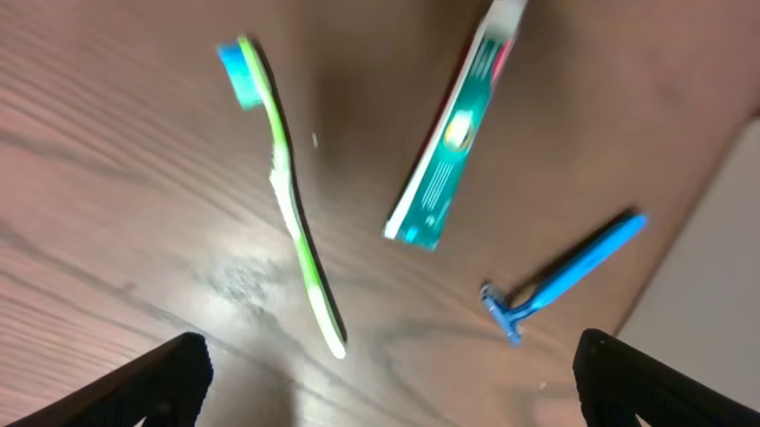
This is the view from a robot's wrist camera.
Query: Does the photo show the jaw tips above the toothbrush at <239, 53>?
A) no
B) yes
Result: A)
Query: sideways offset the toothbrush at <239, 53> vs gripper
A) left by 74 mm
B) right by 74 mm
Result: A)
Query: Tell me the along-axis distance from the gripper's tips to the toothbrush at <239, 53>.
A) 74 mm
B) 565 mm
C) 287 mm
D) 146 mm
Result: D)
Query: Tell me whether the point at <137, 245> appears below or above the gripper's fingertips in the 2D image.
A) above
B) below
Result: A)
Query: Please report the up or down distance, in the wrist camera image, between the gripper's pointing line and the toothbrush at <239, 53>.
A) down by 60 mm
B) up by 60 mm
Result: B)
